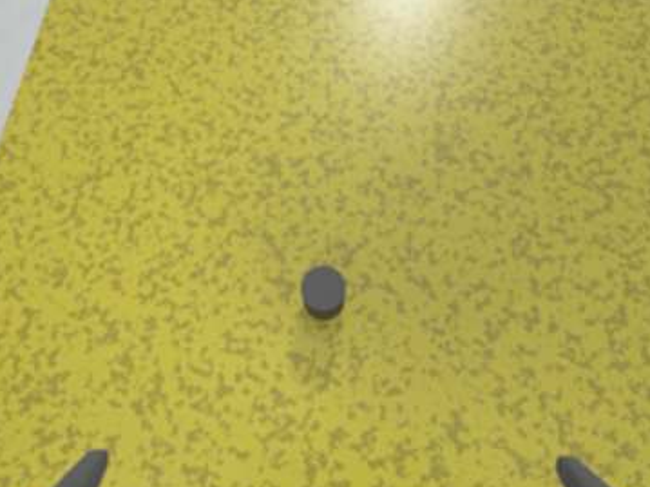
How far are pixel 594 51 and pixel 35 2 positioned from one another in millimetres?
1632

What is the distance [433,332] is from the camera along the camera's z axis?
8.57 inches

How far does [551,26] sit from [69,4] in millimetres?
265

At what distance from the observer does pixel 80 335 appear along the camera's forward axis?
0.218 m

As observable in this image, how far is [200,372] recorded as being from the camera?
21.3 centimetres

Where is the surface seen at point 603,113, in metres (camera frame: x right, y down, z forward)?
(0.136, -0.064, 0.252)

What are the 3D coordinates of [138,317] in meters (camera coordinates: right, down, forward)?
(-0.080, 0.032, 0.220)

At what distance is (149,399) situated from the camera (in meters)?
0.209

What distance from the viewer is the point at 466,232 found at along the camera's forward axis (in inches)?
9.14

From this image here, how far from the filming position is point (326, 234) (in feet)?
0.762

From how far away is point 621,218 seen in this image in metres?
0.234

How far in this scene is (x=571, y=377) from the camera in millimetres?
211
